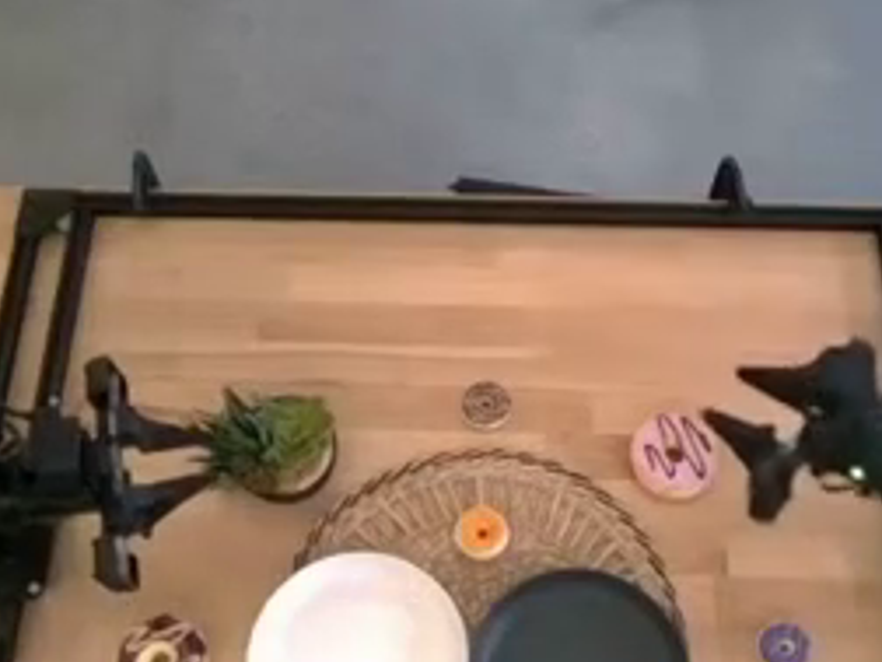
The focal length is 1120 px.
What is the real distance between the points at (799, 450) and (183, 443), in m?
0.490
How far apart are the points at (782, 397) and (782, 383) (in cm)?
1.6
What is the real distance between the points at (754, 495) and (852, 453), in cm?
8.3
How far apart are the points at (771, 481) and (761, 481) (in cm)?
0.8
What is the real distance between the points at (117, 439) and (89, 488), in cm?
5.0
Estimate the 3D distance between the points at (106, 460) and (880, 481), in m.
0.595
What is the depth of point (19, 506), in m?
0.853
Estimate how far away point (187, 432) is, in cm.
87.9
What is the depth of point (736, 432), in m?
0.902
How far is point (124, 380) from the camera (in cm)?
93.1
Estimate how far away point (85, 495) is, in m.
0.842
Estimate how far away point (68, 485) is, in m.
0.813
